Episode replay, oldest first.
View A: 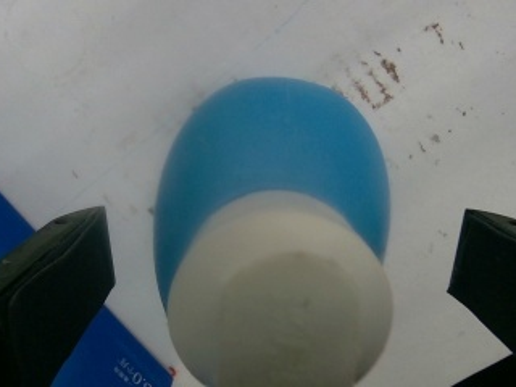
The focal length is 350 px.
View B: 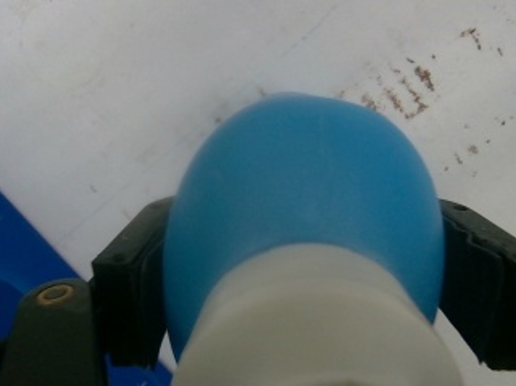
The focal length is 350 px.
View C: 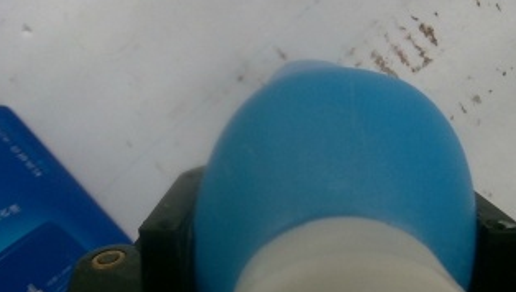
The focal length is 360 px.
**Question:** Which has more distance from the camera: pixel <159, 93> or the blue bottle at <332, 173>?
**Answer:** pixel <159, 93>

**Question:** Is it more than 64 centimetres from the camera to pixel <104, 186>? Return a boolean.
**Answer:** false

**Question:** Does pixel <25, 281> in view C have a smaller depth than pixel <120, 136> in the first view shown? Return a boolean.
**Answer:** true

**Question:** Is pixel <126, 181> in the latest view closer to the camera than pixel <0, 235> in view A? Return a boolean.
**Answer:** false

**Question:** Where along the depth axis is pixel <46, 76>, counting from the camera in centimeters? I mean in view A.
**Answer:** roughly 21.7 centimetres

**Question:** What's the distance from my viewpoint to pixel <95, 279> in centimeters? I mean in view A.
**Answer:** roughly 8.7 centimetres

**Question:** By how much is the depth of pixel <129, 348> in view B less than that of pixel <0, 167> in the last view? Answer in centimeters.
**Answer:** 14.9 centimetres

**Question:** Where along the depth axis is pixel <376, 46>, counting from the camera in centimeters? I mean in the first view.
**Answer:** roughly 21.7 centimetres

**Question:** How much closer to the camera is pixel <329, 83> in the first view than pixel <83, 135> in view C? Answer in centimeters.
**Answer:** 4.4 centimetres

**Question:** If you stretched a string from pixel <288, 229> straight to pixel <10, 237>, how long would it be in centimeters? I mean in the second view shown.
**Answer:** roughly 21.8 centimetres

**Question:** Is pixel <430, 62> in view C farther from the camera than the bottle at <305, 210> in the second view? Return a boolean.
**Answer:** true

